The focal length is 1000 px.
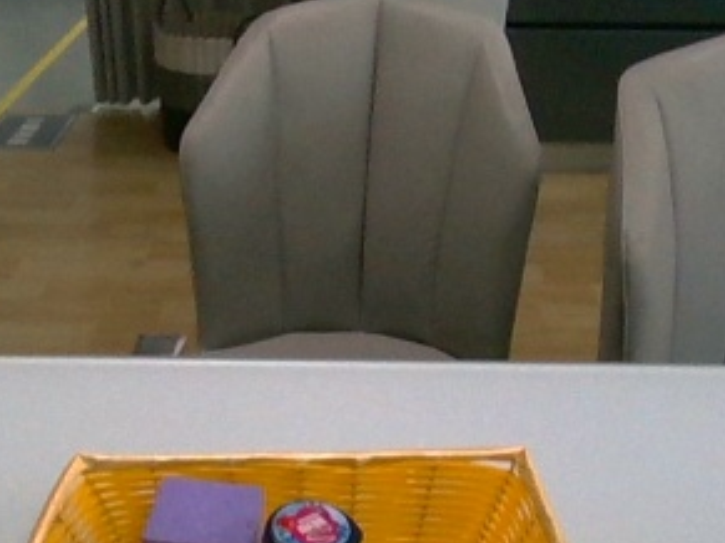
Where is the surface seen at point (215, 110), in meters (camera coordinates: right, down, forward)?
(-0.177, -0.188, 1.220)

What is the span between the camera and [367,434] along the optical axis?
743mm

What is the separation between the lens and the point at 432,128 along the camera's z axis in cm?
125.1

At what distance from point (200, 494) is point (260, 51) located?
31.25 inches

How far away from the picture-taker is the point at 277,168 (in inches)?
51.04

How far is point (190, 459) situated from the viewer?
58.8cm

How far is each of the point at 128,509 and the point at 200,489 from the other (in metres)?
0.062

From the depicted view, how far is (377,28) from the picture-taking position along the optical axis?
4.153 feet

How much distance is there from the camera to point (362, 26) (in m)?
1.264

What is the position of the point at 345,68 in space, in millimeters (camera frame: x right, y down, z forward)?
(-23, -244, 1264)

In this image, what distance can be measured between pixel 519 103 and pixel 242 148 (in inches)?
13.24

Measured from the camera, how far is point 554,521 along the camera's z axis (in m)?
0.537

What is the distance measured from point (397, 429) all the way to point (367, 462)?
0.159 meters

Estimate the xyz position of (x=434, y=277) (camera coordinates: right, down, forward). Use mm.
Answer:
(93, 11, 1320)

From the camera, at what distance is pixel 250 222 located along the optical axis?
130.5cm

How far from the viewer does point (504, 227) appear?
3.977 feet
